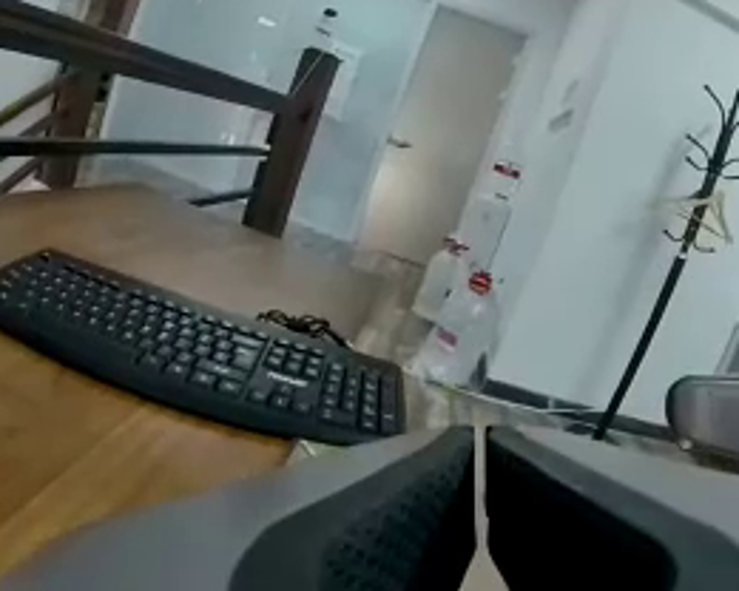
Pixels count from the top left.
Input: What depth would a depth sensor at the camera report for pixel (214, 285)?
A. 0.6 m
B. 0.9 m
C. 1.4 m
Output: A
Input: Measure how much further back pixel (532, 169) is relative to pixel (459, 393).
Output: 0.4 m
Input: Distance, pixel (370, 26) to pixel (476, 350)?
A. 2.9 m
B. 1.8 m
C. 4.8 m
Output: A
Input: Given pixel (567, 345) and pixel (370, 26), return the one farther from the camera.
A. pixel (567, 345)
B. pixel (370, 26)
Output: B
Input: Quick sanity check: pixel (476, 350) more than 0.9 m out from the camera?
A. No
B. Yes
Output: B
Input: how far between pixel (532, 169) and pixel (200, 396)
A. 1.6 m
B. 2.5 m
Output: B
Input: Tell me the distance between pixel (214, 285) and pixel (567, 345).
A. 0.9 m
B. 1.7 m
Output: B
